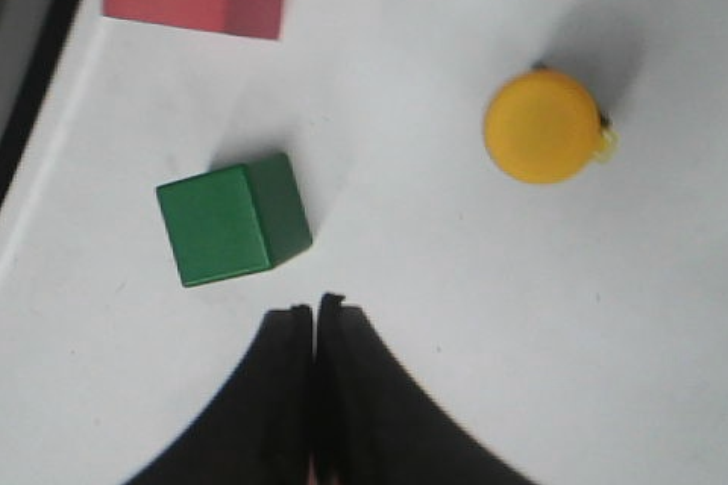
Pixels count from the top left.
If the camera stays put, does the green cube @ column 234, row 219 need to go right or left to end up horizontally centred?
right
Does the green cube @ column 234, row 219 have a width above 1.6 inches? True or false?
True
